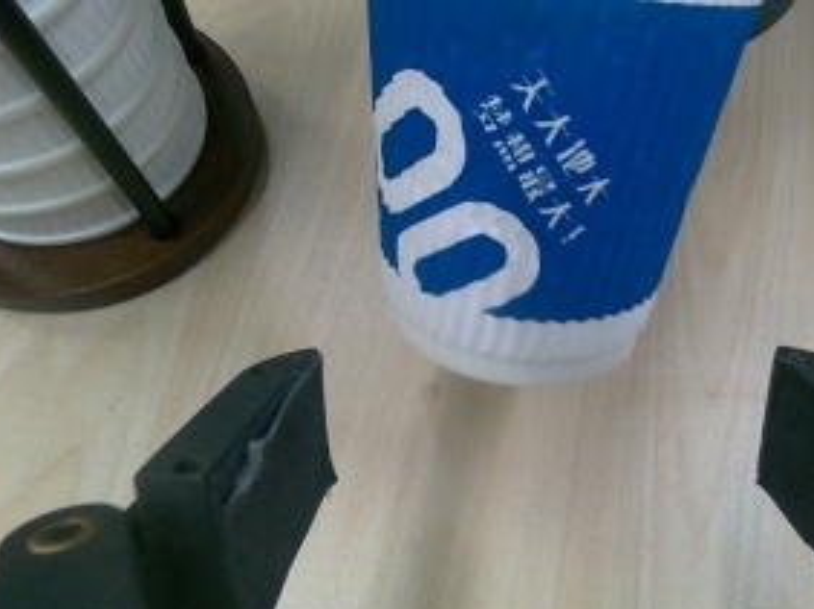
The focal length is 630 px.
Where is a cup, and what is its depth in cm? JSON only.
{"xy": [549, 96], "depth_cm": 8.3}
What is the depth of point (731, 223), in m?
0.207
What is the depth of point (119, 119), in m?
0.148
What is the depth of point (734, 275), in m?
0.199
